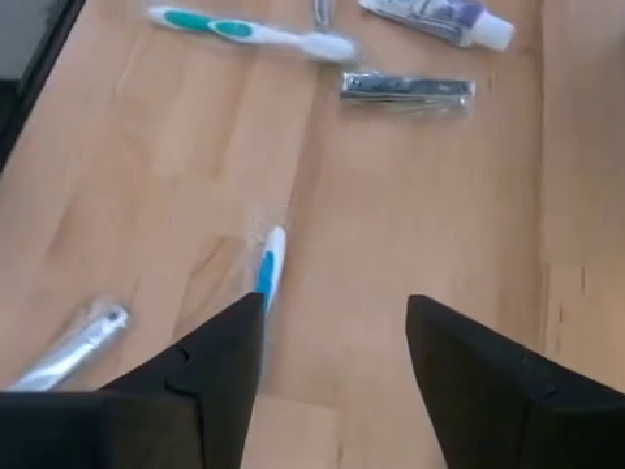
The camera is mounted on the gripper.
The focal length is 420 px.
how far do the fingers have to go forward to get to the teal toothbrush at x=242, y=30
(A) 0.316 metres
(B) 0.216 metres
B
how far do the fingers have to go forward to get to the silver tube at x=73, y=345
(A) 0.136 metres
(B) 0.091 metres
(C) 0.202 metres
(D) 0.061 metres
B
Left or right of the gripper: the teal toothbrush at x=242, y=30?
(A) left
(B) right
A
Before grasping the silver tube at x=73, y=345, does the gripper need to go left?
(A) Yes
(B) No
A
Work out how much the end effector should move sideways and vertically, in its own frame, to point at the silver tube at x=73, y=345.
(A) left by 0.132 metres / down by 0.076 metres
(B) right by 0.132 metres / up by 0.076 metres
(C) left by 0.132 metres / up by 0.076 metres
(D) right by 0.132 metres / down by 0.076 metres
A
